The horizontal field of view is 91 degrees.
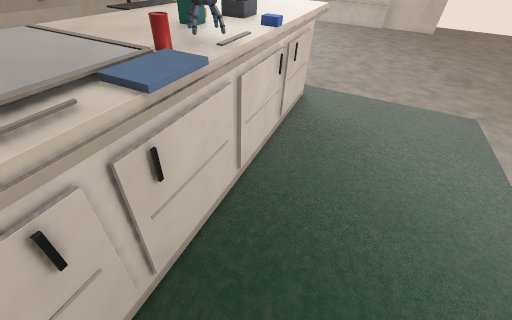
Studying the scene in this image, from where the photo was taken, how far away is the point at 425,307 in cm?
114.8

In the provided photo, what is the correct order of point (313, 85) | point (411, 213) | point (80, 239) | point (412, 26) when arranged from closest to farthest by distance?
point (80, 239) < point (411, 213) < point (313, 85) < point (412, 26)

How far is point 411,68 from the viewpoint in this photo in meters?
3.98

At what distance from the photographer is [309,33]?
231.6cm

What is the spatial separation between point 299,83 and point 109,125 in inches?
86.94

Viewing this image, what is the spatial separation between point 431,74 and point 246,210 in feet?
12.71

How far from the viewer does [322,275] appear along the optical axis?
124.5 centimetres

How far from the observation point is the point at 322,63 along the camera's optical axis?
3.98m

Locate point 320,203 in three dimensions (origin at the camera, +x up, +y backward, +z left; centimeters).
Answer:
(-28.1, -161.9, -41.7)

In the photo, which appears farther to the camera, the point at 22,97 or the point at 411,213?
the point at 411,213

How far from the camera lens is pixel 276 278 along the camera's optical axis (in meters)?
1.22

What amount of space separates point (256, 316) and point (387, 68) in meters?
4.09

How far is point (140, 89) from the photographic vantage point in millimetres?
649

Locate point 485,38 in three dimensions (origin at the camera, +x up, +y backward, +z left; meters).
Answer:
(2.958, -6.101, -5.587)

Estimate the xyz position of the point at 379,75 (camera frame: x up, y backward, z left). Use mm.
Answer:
(1232, -3654, -1801)

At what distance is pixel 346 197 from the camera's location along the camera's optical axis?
1.67m

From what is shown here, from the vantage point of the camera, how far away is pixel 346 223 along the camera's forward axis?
150.3cm

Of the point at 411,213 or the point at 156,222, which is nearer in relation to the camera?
the point at 156,222

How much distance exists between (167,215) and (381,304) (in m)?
1.04

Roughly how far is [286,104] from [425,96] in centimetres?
202.9

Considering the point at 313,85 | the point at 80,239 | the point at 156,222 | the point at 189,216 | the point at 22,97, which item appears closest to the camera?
the point at 22,97

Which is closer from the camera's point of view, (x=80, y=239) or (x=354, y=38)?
(x=80, y=239)

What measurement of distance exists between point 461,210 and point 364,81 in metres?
2.29
